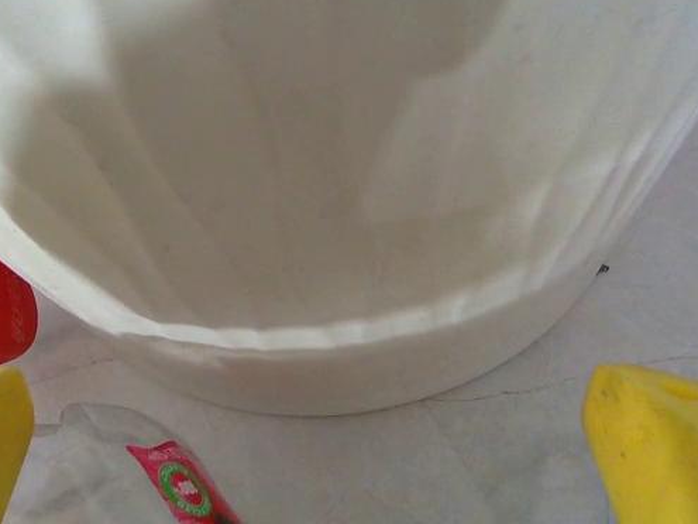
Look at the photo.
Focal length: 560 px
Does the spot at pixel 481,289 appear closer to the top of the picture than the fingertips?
yes

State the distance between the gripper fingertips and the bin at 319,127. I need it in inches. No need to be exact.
~2 in

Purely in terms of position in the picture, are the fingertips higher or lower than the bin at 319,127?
lower

